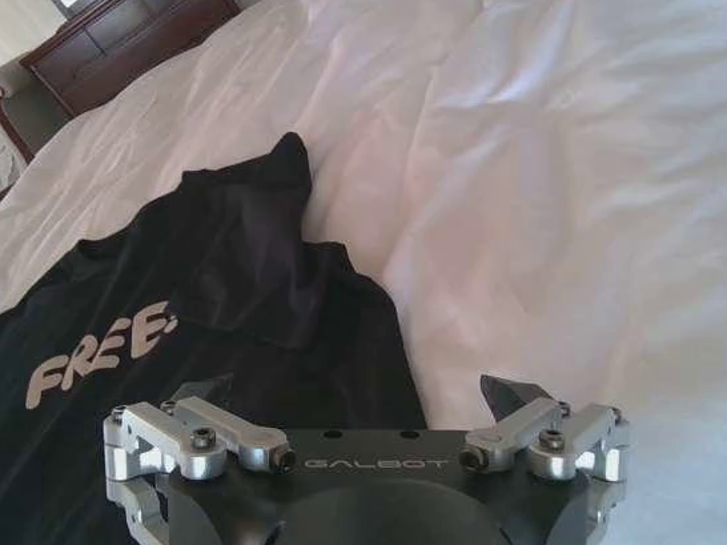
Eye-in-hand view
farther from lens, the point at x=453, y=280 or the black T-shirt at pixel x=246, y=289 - the black T-shirt at pixel x=246, y=289
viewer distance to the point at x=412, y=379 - 28 cm
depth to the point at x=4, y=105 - 259 cm
